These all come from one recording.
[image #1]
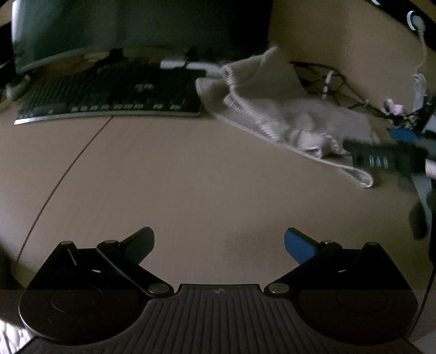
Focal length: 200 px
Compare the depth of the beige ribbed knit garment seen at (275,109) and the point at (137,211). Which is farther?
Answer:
The beige ribbed knit garment seen at (275,109).
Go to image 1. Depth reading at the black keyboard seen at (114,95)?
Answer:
26.7 cm.
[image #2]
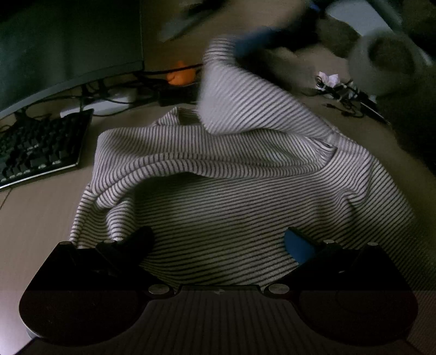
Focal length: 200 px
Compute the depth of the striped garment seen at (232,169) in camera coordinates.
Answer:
17.4 cm.
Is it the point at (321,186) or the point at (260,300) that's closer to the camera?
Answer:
The point at (260,300).
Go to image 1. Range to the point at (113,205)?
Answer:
18.9 cm.
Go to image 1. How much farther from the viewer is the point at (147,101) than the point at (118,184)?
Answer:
6.5 cm.
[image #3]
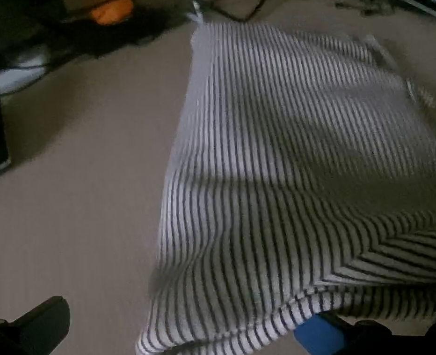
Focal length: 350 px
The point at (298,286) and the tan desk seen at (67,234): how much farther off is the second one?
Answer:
7.8 cm.
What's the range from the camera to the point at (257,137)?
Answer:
20.0 cm.
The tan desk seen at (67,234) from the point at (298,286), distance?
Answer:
14.8 cm.
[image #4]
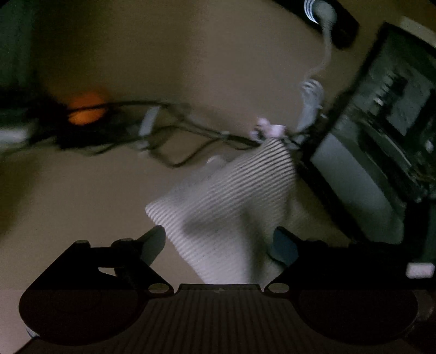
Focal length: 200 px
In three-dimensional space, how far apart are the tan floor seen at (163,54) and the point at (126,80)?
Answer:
7.0 cm.
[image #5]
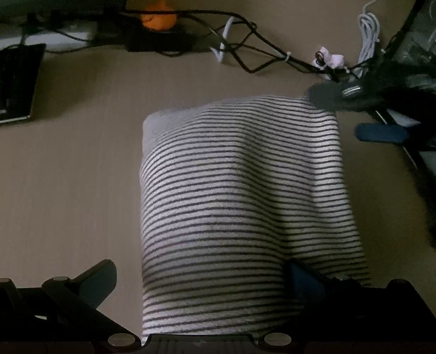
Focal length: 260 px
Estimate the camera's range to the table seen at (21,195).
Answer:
16.6 cm.
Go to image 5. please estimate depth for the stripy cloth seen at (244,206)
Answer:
14.1 cm.
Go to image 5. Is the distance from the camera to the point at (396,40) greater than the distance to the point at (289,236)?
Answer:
Yes.
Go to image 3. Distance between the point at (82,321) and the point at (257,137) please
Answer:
14.0 cm.
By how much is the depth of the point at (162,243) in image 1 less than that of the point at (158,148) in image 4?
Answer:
13.0 cm.
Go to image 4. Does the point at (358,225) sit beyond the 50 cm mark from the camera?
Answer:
No.
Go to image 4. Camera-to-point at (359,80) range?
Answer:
29.6 cm.
